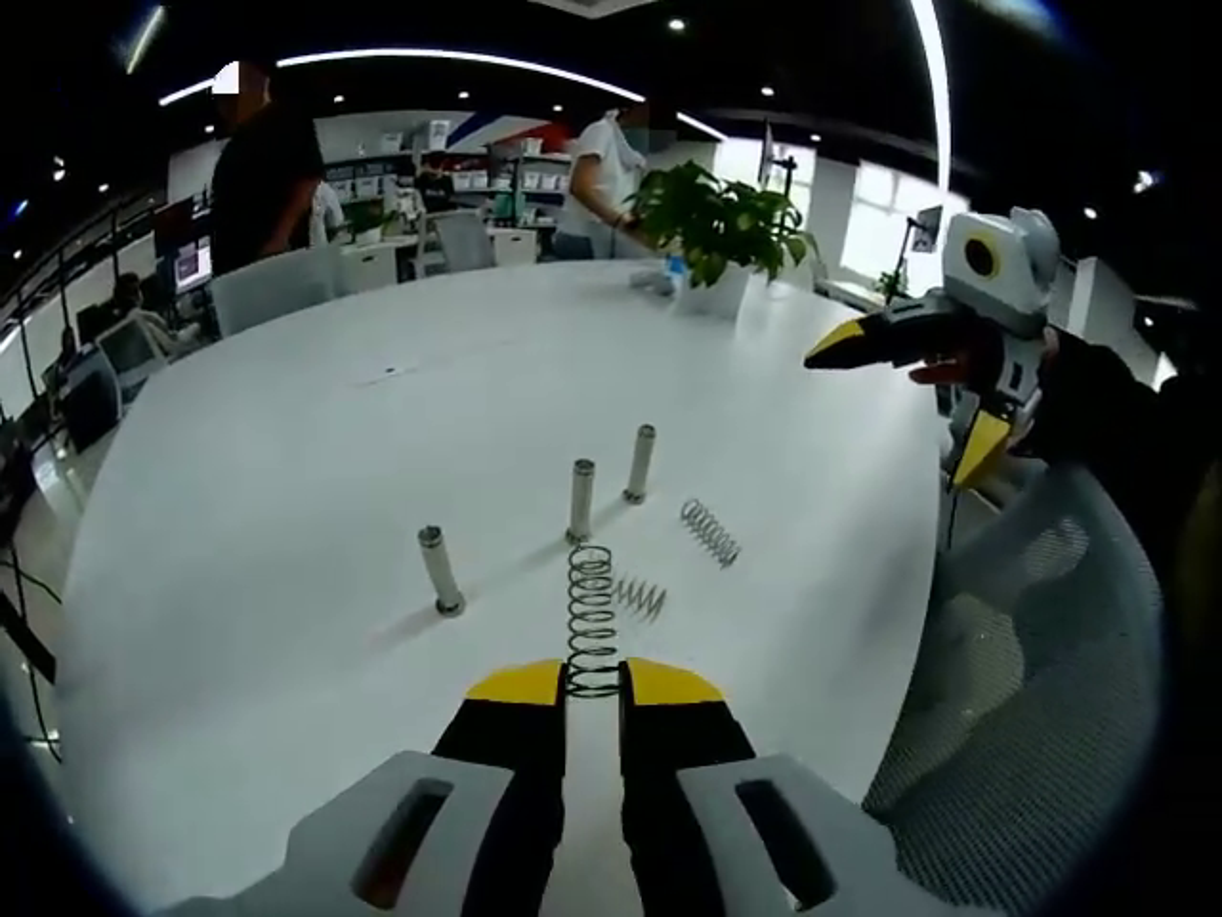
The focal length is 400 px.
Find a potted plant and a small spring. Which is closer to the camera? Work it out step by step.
Potted plant: at (736, 230), depth ~ 63.2 cm
Small spring: at (642, 597), depth ~ 22.8 cm
Comparison: 22.8 < 63.2
Closer to the camera: small spring
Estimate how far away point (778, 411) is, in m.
0.45
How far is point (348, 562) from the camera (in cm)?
21.9
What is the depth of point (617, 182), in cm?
122.3
